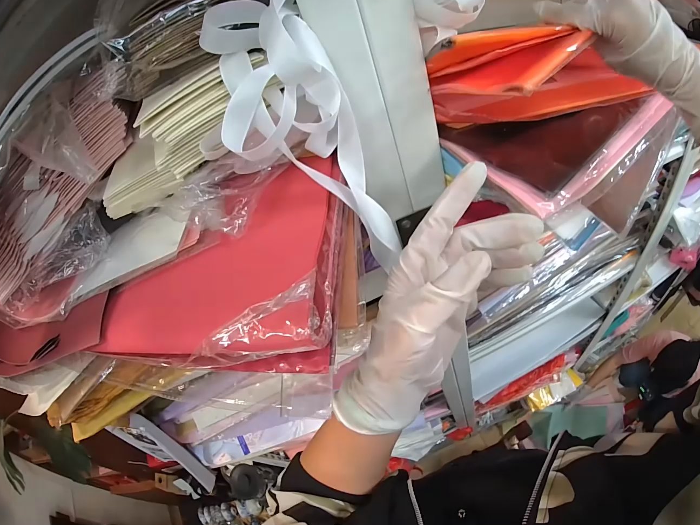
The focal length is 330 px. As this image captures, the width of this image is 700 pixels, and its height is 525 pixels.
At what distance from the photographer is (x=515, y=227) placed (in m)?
0.20

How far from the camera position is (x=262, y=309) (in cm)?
17.7

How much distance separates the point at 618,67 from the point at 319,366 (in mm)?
314

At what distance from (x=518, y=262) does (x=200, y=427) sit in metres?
0.56

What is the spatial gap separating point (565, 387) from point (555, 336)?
494mm

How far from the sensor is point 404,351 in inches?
7.36

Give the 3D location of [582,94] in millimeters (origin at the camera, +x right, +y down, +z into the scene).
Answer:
(247, -193, 264)

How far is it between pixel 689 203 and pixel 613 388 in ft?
3.91

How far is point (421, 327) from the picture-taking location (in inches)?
7.07

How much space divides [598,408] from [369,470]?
161.3 cm

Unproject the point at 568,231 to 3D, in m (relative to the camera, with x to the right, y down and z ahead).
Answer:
(0.183, -0.028, 0.236)

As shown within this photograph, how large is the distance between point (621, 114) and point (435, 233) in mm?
285

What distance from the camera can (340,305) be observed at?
21.6 centimetres

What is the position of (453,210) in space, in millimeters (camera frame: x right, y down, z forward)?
(69, -35, 213)

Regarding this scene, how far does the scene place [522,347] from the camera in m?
0.83

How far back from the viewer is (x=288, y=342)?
17.1 cm

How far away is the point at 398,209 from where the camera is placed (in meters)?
0.31

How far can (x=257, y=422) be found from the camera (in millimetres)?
519
